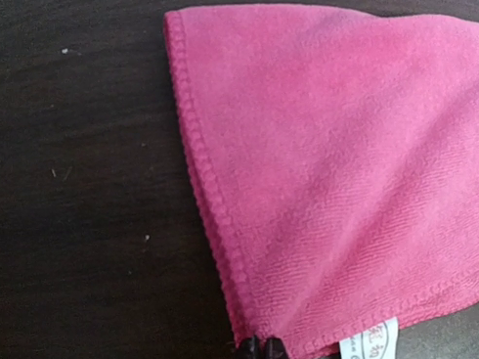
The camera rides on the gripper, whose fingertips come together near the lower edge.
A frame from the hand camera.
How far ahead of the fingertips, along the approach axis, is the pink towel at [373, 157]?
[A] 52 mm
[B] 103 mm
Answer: A
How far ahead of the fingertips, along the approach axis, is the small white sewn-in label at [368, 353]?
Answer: 9 mm
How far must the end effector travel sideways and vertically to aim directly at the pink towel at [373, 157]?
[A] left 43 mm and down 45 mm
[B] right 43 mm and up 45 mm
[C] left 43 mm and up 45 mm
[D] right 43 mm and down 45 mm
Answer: B
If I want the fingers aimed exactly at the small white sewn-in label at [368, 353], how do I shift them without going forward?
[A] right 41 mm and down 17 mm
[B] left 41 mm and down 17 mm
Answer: A
